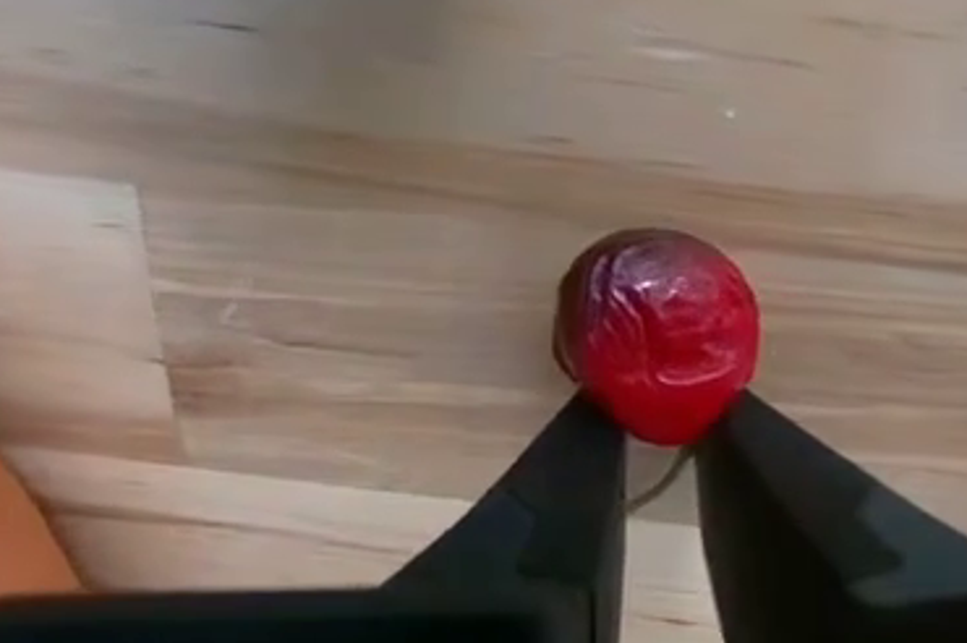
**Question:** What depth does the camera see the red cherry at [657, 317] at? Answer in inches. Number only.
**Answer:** 3.7

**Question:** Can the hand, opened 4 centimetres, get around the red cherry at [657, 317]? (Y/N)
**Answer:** Y

